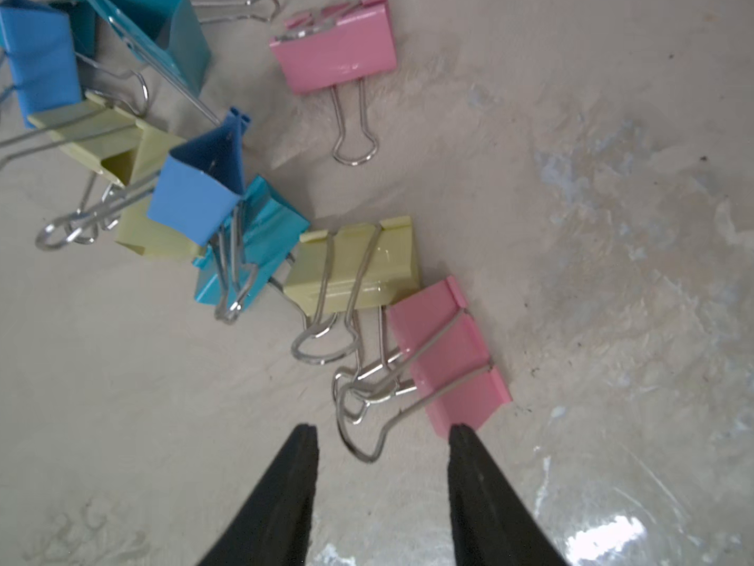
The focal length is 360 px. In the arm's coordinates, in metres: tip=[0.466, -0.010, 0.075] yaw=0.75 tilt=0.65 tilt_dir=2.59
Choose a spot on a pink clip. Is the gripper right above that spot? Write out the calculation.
Pink clip: at (446, 356)
Going straight down, the gripper lands at: (412, 395)
Offset right in the picture ~ 0.015 m
Offset up in the picture ~ 0.018 m
Picture right, in the arm's axes = (cos(yaw), sin(yaw)) = (cos(0.75), sin(0.75)) = (0.732, 0.682)
Picture up, in the arm's axes = (-sin(yaw), cos(yaw)) = (-0.682, 0.732)
Move = offset right * picture right + offset up * picture up = 0.015 * (0.732, 0.682) + 0.018 * (-0.682, 0.732) = (-0.001, 0.023) m
Goal = tip + move = (0.466, -0.010) + (-0.001, 0.023) = (0.465, 0.013) m
Distance to move = sqrt((-0.001)**2 + 0.023**2) = 0.023 m
Lined up (within 0.02 m)? 0.023 >= 0.02, so no
